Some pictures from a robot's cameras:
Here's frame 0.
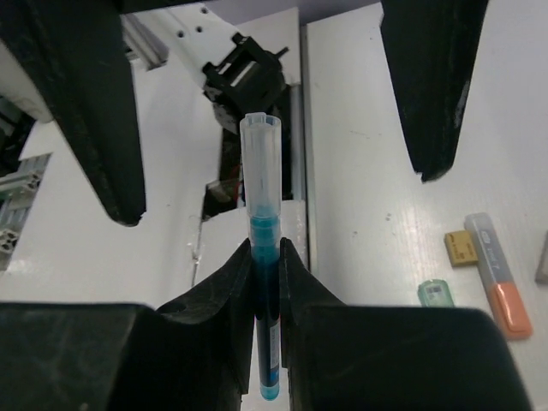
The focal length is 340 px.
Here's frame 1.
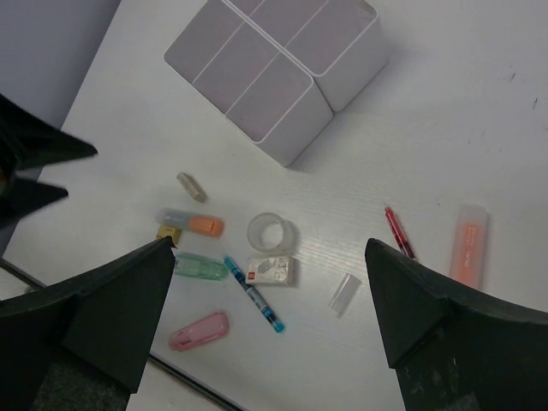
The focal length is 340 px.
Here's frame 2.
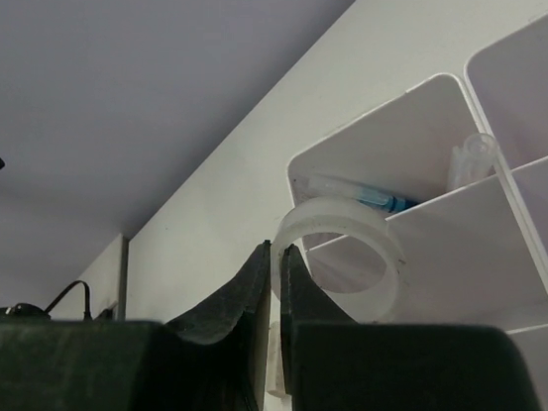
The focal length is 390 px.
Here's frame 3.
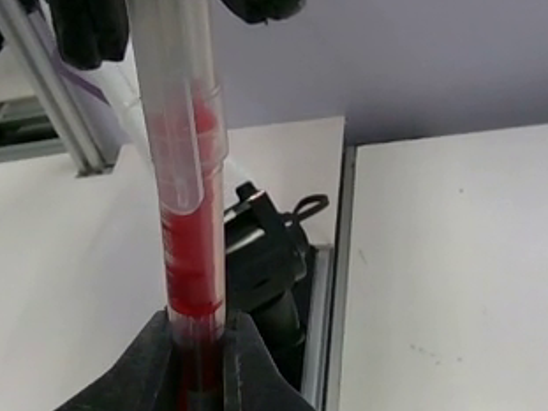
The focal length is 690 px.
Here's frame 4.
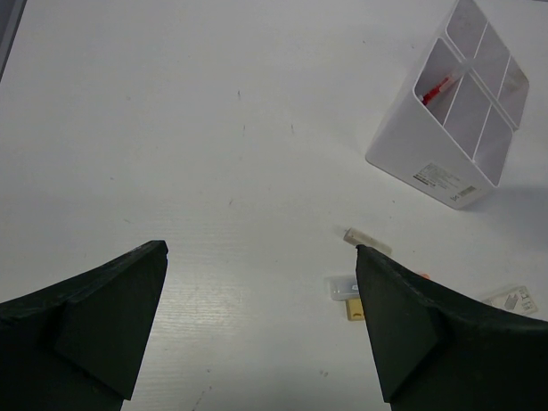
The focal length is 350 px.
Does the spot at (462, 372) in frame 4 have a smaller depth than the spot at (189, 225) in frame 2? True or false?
True
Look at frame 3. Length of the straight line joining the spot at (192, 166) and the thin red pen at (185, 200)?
0.6 cm
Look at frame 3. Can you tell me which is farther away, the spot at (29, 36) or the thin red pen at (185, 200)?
The spot at (29, 36)
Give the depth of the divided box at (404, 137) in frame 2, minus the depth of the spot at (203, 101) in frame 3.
8.6 cm
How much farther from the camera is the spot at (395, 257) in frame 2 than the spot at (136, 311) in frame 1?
3.4 cm
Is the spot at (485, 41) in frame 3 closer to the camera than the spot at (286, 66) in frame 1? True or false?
False
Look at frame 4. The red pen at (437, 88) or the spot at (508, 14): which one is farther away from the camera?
The spot at (508, 14)
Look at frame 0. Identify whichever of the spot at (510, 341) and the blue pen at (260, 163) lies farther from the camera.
The spot at (510, 341)
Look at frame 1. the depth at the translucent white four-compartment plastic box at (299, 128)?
38.4 cm
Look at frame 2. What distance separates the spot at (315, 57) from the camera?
60.9 cm
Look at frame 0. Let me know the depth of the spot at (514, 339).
28.7 cm
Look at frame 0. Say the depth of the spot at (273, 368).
14.1 cm
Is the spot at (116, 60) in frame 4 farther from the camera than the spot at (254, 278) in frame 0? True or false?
True
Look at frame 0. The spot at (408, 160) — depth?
40.4 cm
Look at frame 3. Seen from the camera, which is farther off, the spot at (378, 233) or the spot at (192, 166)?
The spot at (378, 233)
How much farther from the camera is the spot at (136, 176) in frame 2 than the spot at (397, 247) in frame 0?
35.4 cm
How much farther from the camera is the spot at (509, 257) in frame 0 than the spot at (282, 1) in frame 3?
24.9 cm
